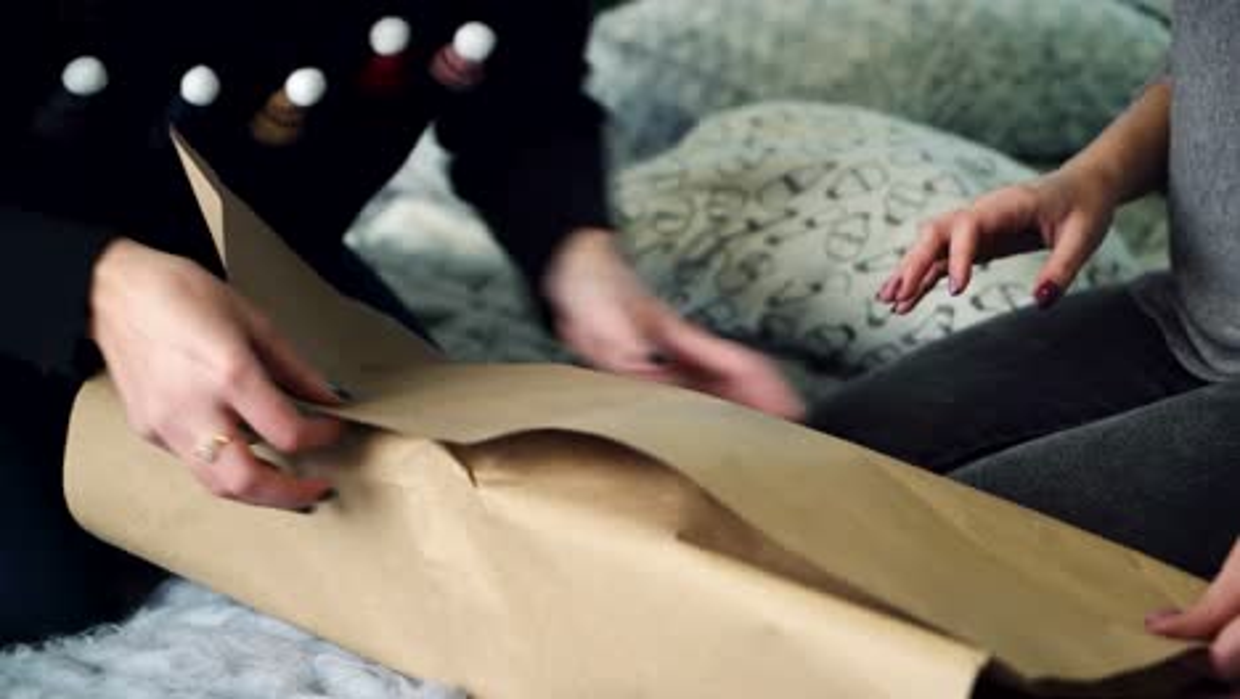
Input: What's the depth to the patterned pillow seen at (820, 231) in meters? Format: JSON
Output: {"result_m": 1.96}
